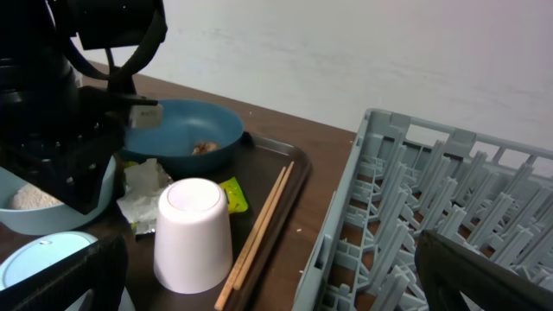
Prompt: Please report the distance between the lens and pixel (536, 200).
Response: 31.9 centimetres

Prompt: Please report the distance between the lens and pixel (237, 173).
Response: 41.4 centimetres

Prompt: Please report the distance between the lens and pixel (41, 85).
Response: 18.0 centimetres

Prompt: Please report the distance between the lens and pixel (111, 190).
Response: 30.7 centimetres

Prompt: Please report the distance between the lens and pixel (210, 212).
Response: 22.5 centimetres

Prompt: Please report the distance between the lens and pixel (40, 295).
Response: 5.9 centimetres

